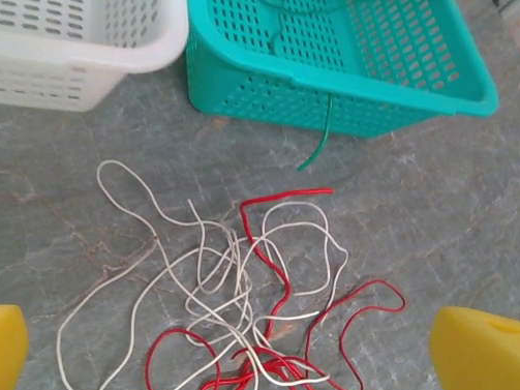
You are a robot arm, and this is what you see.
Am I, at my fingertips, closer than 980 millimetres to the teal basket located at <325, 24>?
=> Yes
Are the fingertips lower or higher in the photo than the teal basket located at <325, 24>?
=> In the photo, the fingertips appear lower than the teal basket located at <325, 24>.
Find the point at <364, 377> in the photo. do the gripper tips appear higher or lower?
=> The gripper tips are higher in the photo.
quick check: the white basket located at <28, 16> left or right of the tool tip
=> Pretty sure it's left.
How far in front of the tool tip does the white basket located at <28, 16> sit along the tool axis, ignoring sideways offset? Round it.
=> It's 25 centimetres.
